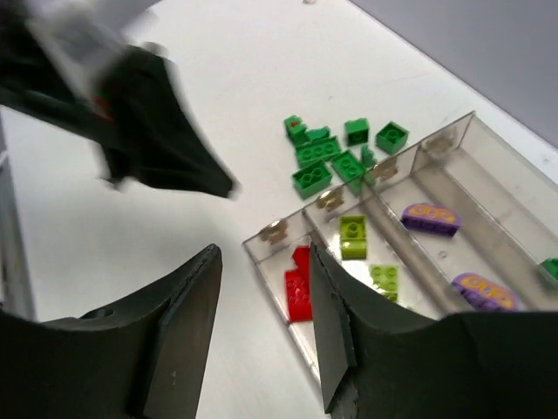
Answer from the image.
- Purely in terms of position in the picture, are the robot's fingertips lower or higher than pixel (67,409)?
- The robot's fingertips are higher in the picture.
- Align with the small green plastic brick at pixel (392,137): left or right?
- Looks like right.
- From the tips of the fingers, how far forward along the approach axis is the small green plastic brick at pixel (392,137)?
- 29.4 cm in the pointing direction.
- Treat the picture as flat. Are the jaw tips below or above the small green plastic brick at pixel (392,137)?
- In the picture, the jaw tips are below the small green plastic brick at pixel (392,137).
